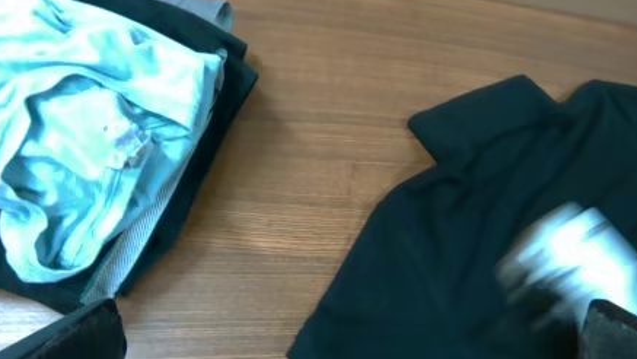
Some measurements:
Would the hand remain short of the black fabric at (411, 336) following a 130 mm forward move along its axis? Yes or no?
Yes
Along the tool's pointing axis, how far past the tip is the cloth at (53, 98) in millimetres?
217 mm
sideways and vertical correction to aim the gripper at the black fabric at (411, 336) in millimetres?
Right 49 mm, down 256 mm
L/R offset to the cloth at (53, 98) from the tips in millimetres?
Left 196 mm
